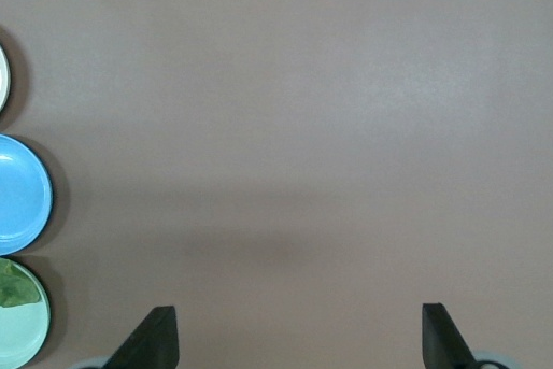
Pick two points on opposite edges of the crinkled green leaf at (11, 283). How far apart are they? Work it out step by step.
Actual size ≈ 7.7 cm
Edges: (11, 261), (11, 306)
Apparent size = 306 - 261 = 45 px
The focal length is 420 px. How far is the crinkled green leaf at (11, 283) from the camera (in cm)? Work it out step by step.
Depth = focal length * actual size / apparent size = 420 * 7.7 / 45 = 71.9 cm
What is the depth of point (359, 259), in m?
0.669
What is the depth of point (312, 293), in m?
0.677
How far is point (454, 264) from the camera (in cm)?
66.3
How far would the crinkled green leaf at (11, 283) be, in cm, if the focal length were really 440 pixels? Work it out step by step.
Depth = focal length * actual size / apparent size = 440 * 7.7 / 45 = 75.3 cm
